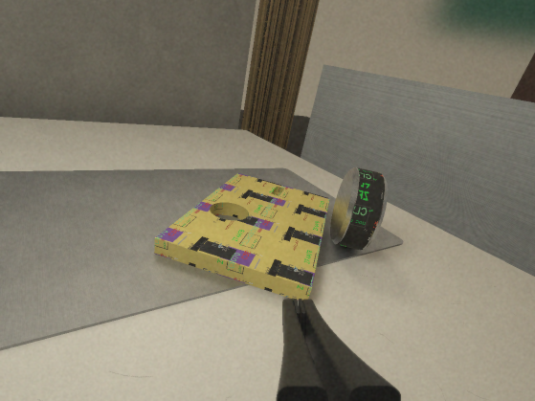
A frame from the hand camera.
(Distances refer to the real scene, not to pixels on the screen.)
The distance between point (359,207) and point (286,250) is 80 mm.
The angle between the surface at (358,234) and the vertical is 15 deg.
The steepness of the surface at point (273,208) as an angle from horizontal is 0 deg.
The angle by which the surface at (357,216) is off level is 79 deg.
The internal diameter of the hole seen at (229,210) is 42 mm.
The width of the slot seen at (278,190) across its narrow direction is 12 mm.
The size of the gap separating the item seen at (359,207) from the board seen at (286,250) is 6 mm.
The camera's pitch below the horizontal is 23 deg.
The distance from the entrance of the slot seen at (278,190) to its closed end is 8 mm.
